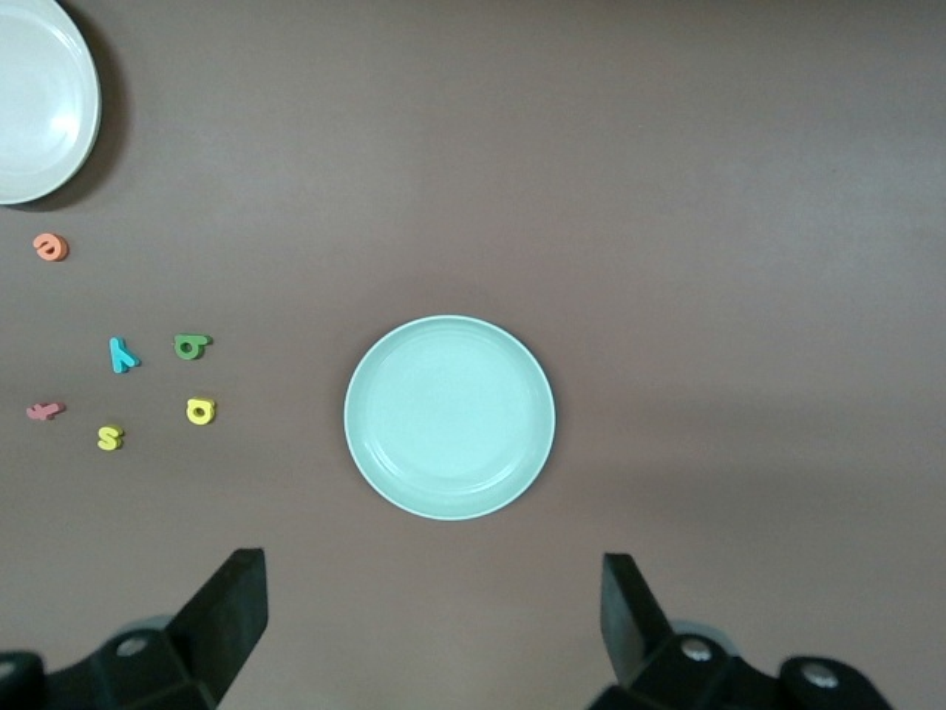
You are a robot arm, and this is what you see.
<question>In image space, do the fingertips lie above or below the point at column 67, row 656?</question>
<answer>above</answer>
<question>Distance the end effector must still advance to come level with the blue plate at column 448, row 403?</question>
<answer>391 millimeters</answer>
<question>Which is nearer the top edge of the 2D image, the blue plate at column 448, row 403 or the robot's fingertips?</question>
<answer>the blue plate at column 448, row 403</answer>
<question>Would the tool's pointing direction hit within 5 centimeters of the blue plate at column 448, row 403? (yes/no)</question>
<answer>yes</answer>
